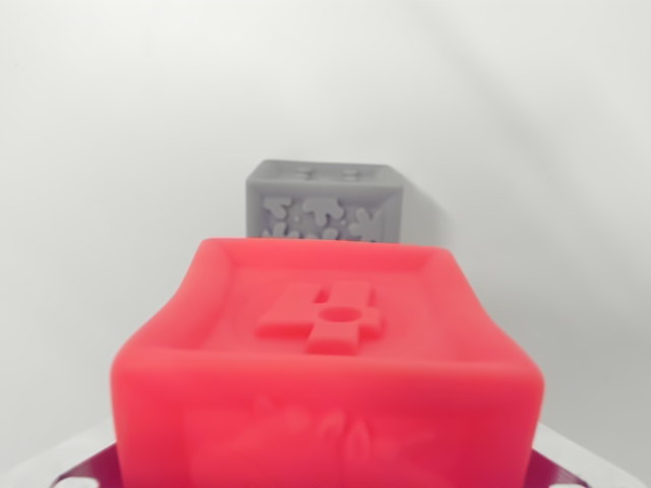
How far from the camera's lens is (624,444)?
0.27m

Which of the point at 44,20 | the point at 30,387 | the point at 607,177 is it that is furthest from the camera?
the point at 30,387

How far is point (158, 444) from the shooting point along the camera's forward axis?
0.07 meters

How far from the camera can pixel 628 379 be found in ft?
0.83

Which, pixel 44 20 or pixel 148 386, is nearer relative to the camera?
pixel 148 386

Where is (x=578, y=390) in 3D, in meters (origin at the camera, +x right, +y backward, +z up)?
(0.121, -0.256, -0.072)

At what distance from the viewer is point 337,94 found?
0.21m

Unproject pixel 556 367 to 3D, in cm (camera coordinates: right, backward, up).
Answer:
(10.9, -25.2, -5.9)

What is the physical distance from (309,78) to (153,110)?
0.07m

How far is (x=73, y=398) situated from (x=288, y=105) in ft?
0.58

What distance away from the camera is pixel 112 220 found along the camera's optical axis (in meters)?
0.23

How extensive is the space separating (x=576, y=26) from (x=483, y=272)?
109 millimetres

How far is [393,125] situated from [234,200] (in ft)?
0.25

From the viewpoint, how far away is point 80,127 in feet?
0.71

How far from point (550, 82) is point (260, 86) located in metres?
0.12

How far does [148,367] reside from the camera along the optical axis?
2.68 inches

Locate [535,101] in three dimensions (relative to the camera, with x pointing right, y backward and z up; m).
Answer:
(0.085, -0.217, 0.061)

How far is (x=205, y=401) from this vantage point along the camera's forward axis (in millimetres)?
69

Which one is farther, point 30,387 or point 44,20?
point 30,387

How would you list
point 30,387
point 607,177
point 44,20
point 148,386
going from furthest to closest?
point 30,387 > point 607,177 > point 44,20 > point 148,386

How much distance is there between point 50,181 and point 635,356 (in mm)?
282

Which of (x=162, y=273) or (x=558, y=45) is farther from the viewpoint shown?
(x=162, y=273)

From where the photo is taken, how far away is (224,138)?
8.67 inches
